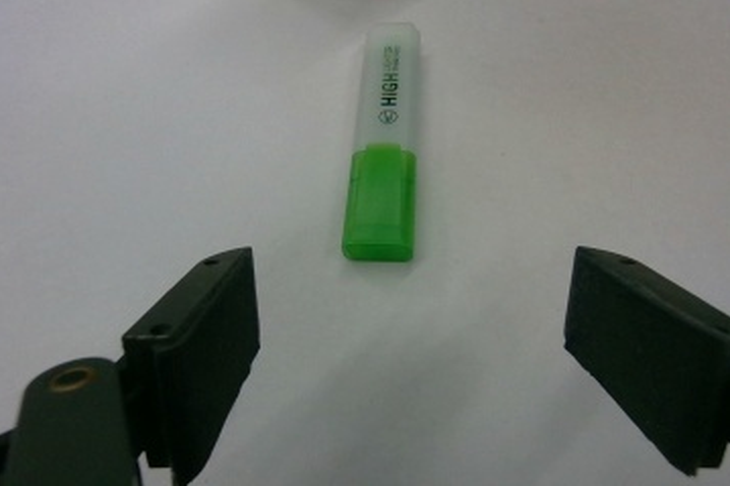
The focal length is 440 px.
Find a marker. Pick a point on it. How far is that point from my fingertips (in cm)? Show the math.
Where the fingertips would meet: at (414, 271), depth ≈ 11.4 cm
Marker: at (381, 198), depth ≈ 16.0 cm
Forward = object depth − fingertip depth = 16.0 − 11.4 = 4.6 cm
Right of the fingertips ≈ -0.8 cm
Down from the fingertips ≈ -2.3 cm
Straight-line distance = √(forward² + right² + down²) = √(4.6² + (-0.8)² + (-2.3)²) = 5.2 cm
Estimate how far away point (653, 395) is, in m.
0.08
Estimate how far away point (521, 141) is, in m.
0.19
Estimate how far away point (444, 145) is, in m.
0.19
